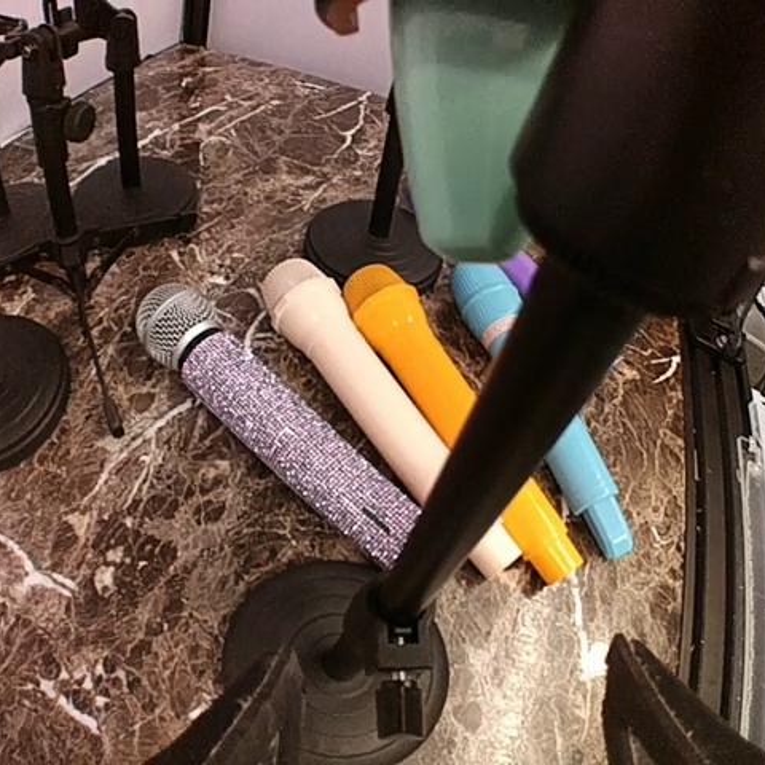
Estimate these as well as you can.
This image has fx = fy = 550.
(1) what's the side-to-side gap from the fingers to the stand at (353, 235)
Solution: 7.2 cm left
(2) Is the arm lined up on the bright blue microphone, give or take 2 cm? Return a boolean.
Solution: false
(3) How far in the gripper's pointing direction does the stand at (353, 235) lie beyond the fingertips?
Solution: about 35.7 cm
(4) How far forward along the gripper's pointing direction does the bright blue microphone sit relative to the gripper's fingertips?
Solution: about 31.0 cm
